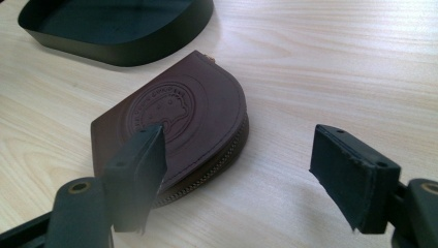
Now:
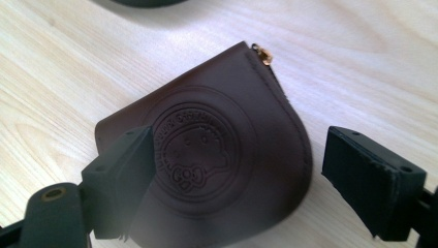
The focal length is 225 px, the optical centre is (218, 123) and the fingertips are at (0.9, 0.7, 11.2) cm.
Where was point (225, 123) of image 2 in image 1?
[184, 88]
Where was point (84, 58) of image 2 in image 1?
[92, 99]
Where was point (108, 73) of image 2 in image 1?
[108, 104]
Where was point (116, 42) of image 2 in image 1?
[117, 86]
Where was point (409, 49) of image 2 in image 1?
[304, 51]
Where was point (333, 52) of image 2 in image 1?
[259, 62]
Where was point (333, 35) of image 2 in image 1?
[257, 54]
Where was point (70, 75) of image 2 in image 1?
[79, 111]
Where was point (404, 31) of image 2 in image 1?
[297, 44]
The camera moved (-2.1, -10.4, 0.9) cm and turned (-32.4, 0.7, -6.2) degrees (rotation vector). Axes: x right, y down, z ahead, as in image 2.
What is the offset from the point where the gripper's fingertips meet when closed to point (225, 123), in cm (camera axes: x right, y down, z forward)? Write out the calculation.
In image 1: (184, 88)
Lens distortion: small
Corrected for the turn = (184, 88) rotated by (32.4, -0.7, 6.2) degrees = (184, -80)
Shift in y = -80 - 123 = -203 px
Pixels from centre = -80 - 123 = -203 px
Depth = (focal length × move down - pixels from centre × move ahead) / shift = (225 × (-10.4) - (-203) × 0.9) / (-203) = (-2340 - (-182.7)) / (-203) = -2157.3 / (-203) = 10.6 cm
Right of the camera = (x - centre x) × depth / focal length = (225 - 218) × 10.6 / 225 = 0.3 cm
Down from the camera = (y - centre y) × depth / focal length = (123 - 123) × 10.6 / 225 = 0.0 cm
Offset = (right, down, depth) - fingertips = (0.3, 0.0, 10.6) - (0.9, 0.7, 11.2) = (-0.6, -0.7, -0.6) cm
If I closed now, would that point be between the fingertips? yes
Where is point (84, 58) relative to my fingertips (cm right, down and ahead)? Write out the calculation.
In image 1: (92, 99)
Lens distortion: small
Corrected for the turn = (92, 99) rotated by (32.4, -0.7, 6.2) degrees = (63, -77)
Shift in y = -77 - 58 = -135 px
Pixels from centre = -77 - 123 = -200 px
Depth = (focal length × move down - pixels from centre × move ahead) / shift = (225 × (-10.4) - (-200) × 0.9) / (-135) = (-2340 - (-180)) / (-135) = -2160 / (-135) = 16.0 cm
Right of the camera = (x - centre x) × depth / focal length = (84 - 218) × 16.0 / 225 = -9.5 cm
Down from the camera = (y - centre y) × depth / focal length = (58 - 123) × 16.0 / 225 = -4.6 cm
Offset = (right, down, depth) - fingertips = (-9.5, -4.6, 16.0) - (0.9, 0.7, 11.2) = (-10.4, -5.3, 4.8) cm
If I closed now, would that point be between the fingertips? no
